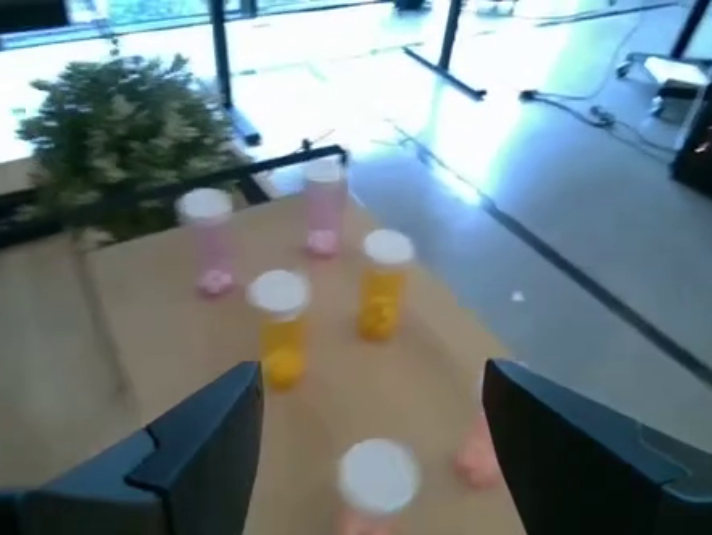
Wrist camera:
In which direction, leftward or rightward from the camera, would a sideways sweep of the pink white-capped bottle at (205, 203) bring it into contact with the white cap at (377, 461)?
A) rightward
B) leftward
A)
Turn the picture a quarter turn clockwise: would the white cap at (377, 461) be below or above the pink white-capped bottle at (205, 203)?
A) above
B) below
B)
